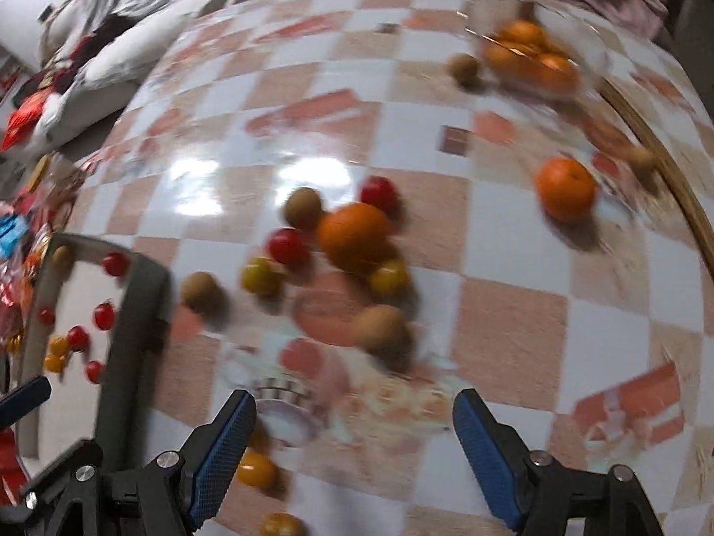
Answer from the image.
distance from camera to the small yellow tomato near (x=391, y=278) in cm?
The camera is 15.2 cm from the small yellow tomato near (x=391, y=278).
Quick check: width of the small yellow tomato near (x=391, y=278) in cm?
About 2.0 cm across.
